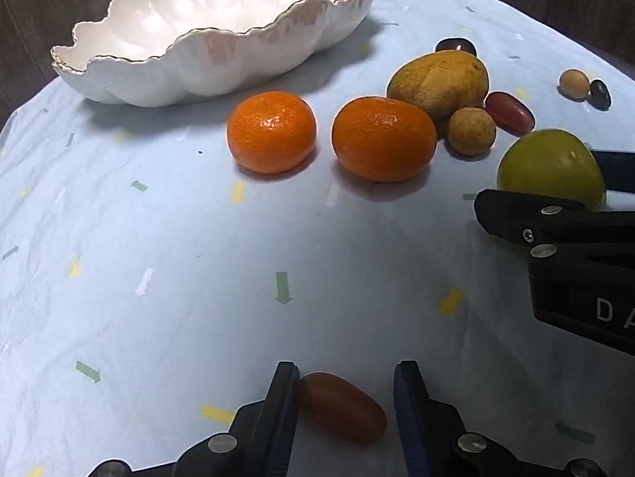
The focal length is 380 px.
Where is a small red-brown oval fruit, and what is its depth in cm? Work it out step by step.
Position in the image: (344, 408)
Endpoints: (301, 384), (382, 436)
Span in pixels = √((382 - 301)² + (436 - 384)²) = 96 px
Real span ≈ 3.0 cm
Distance from the camera = focal length · real span / span in pixels = 380 · 3.0 / 96 = 11.9 cm
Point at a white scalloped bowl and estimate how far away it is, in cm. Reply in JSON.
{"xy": [220, 35], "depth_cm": 15.9}
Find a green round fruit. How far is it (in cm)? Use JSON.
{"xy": [551, 169], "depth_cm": 12.3}
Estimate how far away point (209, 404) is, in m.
0.125
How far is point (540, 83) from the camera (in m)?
0.220
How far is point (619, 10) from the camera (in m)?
0.294
